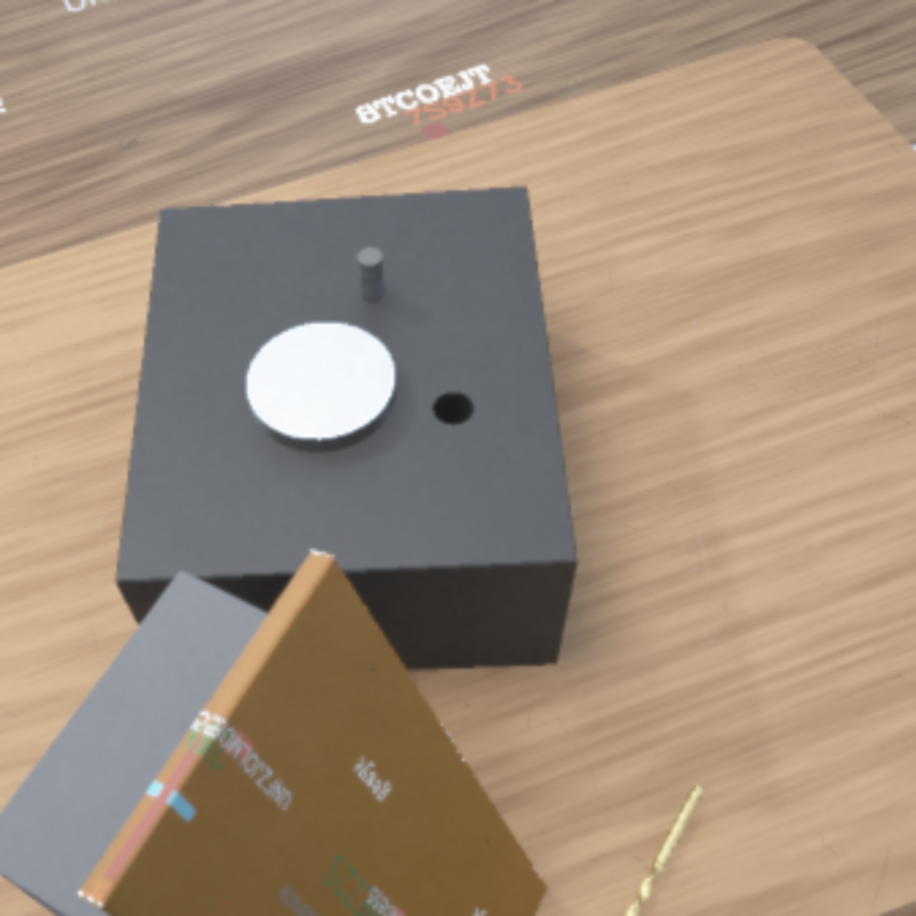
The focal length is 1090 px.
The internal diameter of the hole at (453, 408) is 11mm.
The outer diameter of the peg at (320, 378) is 39mm.
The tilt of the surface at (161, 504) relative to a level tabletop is 0 degrees.
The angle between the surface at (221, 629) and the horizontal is 0 degrees.
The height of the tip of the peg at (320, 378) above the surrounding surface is 6mm.
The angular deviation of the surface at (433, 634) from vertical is 0 degrees.
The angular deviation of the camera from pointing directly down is 36 degrees.
